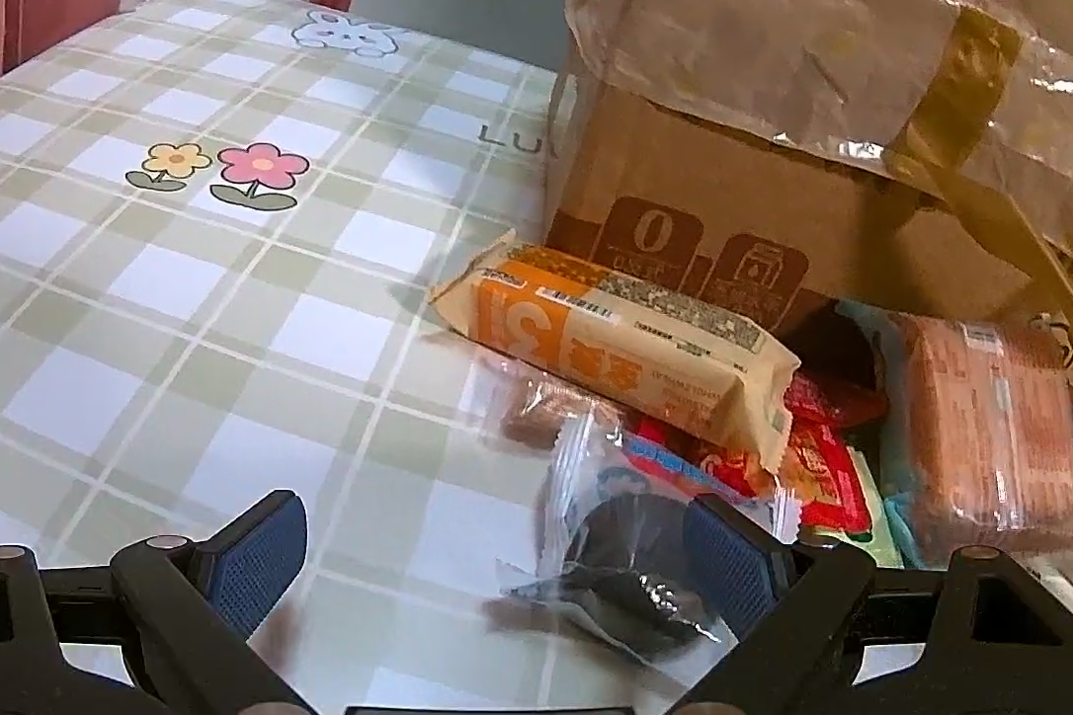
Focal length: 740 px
How far is the orange pack from where the picture was taken?
Answer: 22.0 cm.
I need the width of the orange pack.
Answer: That'd be about 4.1 cm.
Quick question, how long is the orange pack?
Answer: It's 11.6 cm long.
